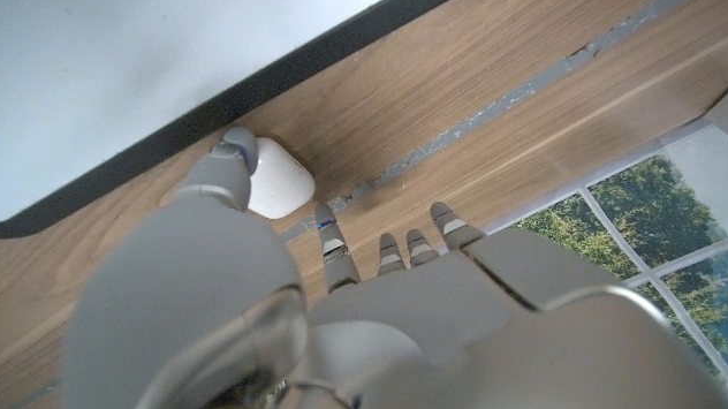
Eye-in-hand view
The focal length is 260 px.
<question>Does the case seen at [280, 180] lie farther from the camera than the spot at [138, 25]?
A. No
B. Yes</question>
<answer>B</answer>
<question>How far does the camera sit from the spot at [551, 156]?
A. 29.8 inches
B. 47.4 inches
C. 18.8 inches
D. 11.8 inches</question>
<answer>D</answer>
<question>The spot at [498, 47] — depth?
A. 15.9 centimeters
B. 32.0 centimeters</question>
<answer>A</answer>
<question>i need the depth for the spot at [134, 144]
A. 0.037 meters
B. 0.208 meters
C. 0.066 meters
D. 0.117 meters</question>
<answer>D</answer>
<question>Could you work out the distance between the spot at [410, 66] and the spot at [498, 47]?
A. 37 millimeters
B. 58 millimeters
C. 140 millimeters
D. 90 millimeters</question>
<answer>B</answer>
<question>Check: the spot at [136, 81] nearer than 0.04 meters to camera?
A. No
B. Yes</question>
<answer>A</answer>
